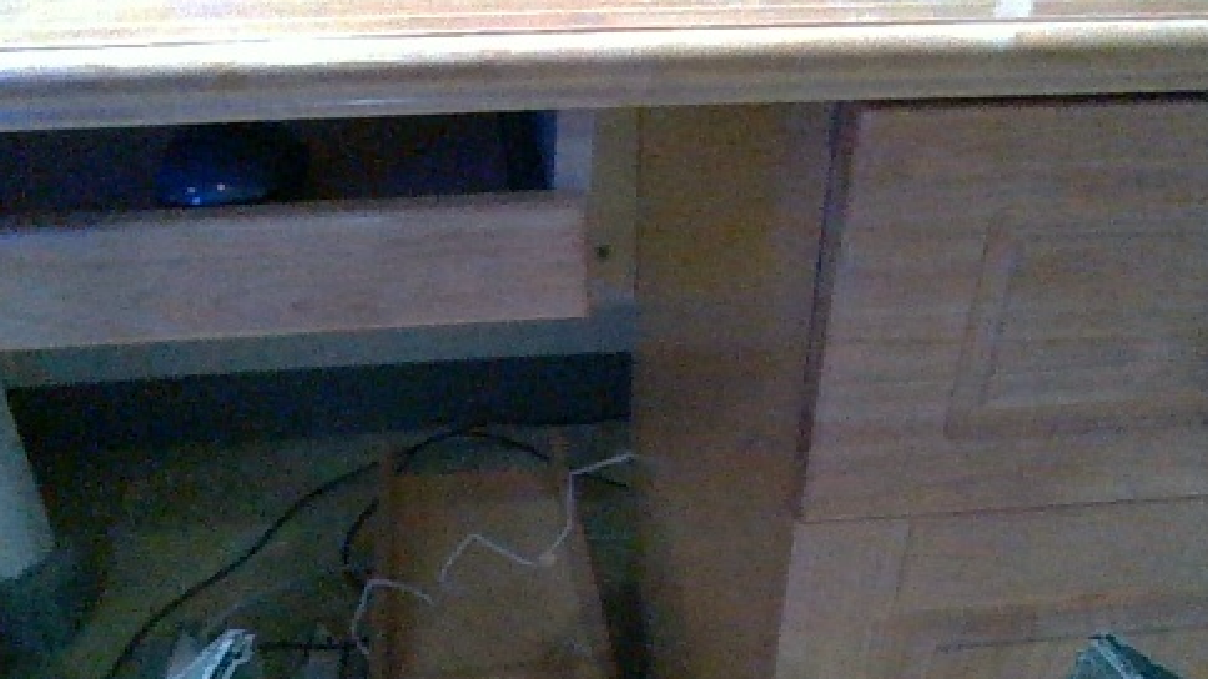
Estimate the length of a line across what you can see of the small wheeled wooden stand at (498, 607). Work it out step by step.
Real span ~ 24.3 cm
Edges: (376, 617), (597, 600)
Span in pixels = sqrt((597 - 376)**2 + (617 - 600)**2) = 222 px
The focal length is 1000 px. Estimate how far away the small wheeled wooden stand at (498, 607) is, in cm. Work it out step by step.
Distance = focal length * real span / span in pixels = 1000 * 24.3 / 222 = 109.5 cm
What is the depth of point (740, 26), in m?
0.358
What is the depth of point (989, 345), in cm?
43.8
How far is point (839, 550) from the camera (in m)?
0.497
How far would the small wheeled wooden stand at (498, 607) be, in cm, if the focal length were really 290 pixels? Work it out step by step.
Distance = focal length * real span / span in pixels = 290 * 24.3 / 222 = 31.7 cm
